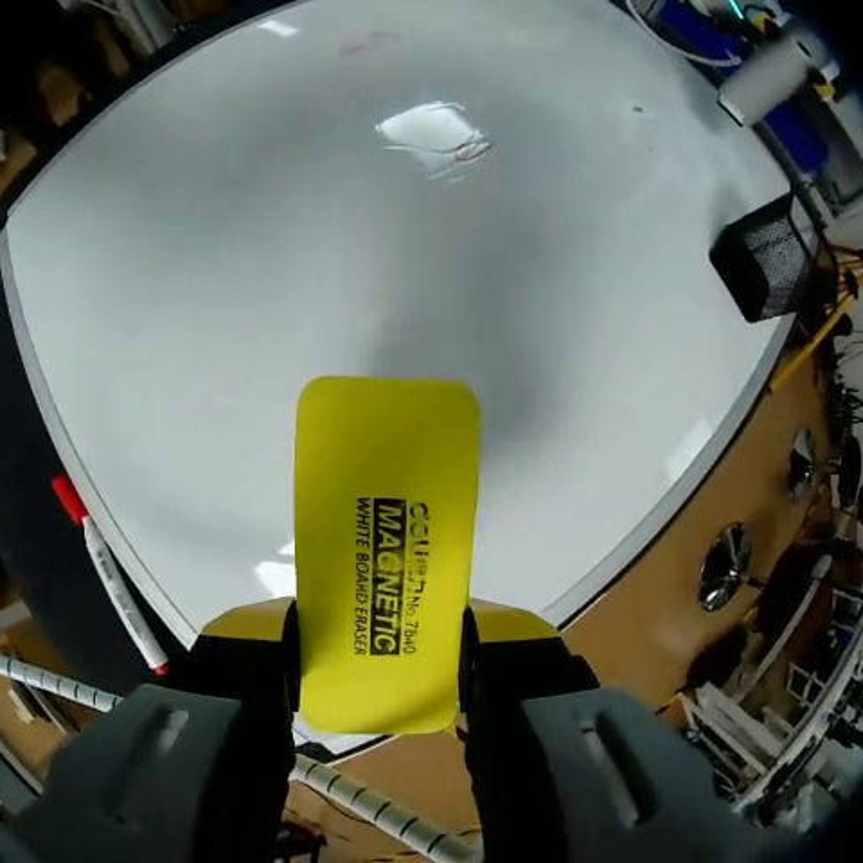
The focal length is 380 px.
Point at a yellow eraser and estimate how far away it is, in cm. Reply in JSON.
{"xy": [383, 448], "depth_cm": 9.1}
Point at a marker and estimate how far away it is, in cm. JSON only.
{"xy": [141, 633], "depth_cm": 19.7}
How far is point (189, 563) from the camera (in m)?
0.199
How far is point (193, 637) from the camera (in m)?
0.200
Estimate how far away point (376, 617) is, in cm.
8.7
